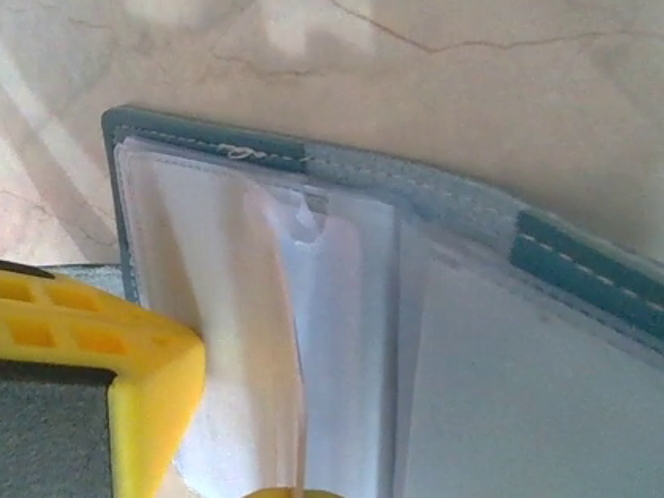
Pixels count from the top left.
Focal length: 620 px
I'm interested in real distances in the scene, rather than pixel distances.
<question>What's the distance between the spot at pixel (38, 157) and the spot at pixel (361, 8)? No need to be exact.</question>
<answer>around 0.11 metres</answer>
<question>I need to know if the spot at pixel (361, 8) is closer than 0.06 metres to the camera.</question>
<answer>no</answer>
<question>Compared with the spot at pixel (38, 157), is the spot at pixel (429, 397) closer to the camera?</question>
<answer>yes</answer>
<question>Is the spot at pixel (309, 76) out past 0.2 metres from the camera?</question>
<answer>no</answer>
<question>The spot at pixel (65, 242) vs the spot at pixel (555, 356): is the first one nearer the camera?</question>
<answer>no</answer>
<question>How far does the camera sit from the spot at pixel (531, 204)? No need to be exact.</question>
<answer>around 0.09 metres</answer>
